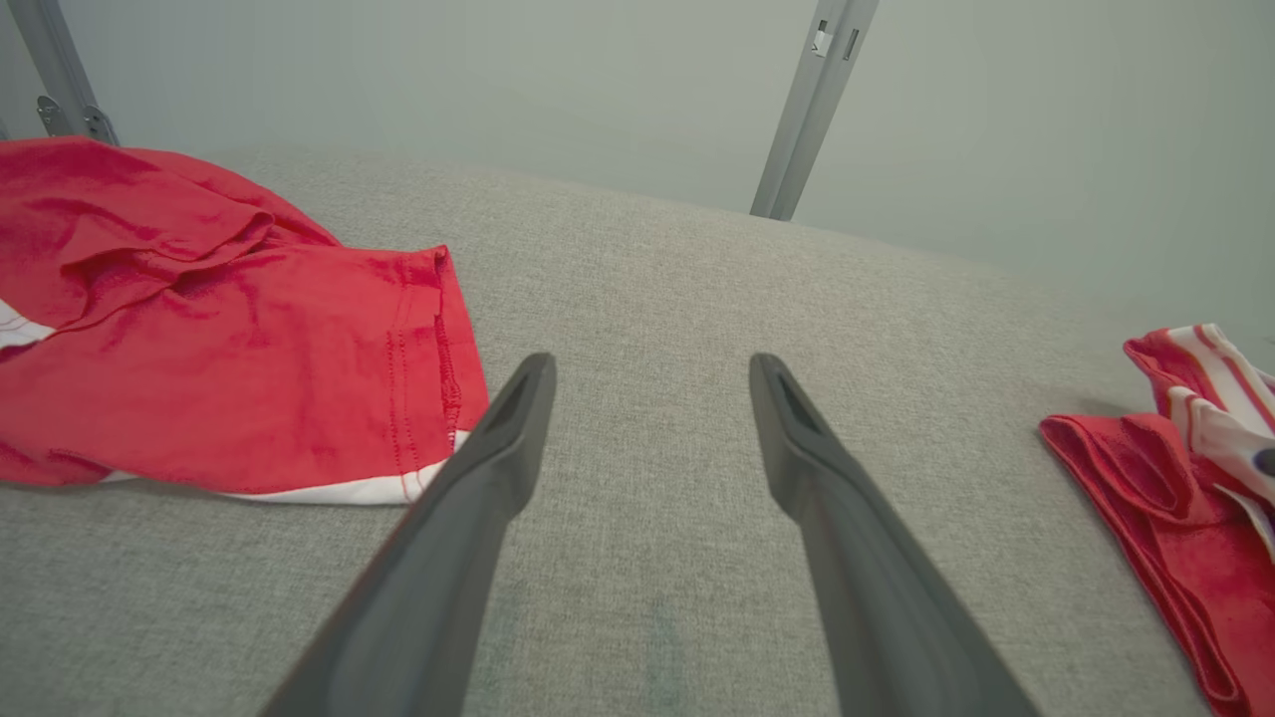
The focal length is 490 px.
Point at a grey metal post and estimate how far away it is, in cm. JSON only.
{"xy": [808, 113], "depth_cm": 63.6}
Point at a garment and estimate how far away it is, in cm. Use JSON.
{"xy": [241, 357], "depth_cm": 18.8}
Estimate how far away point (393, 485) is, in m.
0.158
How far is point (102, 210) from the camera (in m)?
0.205
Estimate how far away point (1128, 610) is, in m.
0.173
